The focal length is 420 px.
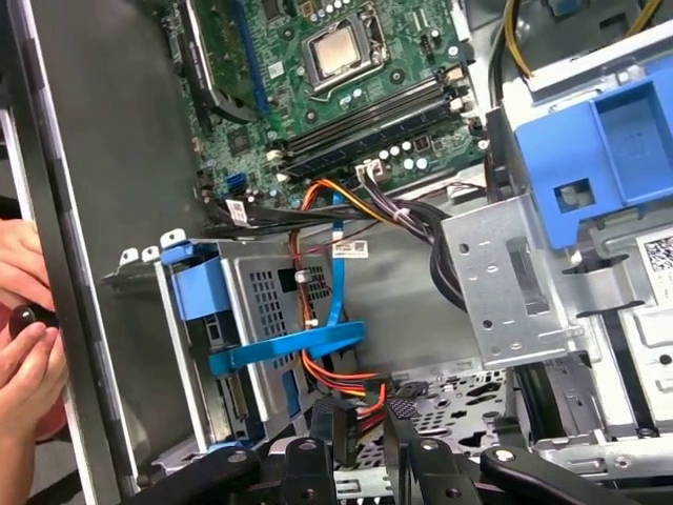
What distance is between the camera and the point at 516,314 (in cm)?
15.6

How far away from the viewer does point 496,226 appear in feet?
0.515

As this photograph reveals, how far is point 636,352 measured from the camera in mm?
142

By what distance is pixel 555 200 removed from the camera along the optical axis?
0.466 ft

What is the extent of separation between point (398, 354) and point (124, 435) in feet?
0.670

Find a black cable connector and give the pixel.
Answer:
(344, 432)

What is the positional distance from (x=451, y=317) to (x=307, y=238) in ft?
0.421

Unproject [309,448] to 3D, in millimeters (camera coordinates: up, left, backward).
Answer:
(-51, 7, -112)

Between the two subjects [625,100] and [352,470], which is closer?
[625,100]

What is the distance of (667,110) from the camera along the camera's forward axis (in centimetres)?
12.9

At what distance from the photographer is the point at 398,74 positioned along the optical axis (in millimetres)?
316

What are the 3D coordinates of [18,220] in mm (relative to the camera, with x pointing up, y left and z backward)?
(46, 382, -498)

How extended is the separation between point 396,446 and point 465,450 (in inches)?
3.44

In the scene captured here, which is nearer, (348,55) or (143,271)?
(143,271)

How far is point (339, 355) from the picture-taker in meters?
0.322

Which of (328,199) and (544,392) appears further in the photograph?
(328,199)

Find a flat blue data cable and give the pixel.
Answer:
(334, 263)

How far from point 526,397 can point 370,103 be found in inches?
9.30

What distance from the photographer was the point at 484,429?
0.207 m
